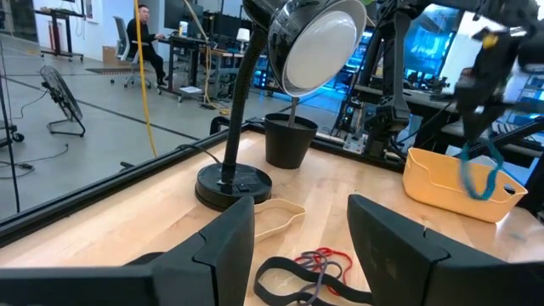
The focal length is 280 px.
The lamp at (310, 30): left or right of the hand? right
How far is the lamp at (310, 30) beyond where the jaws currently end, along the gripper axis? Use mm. around 213 mm
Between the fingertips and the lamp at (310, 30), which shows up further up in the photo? the lamp at (310, 30)
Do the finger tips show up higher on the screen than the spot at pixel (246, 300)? yes
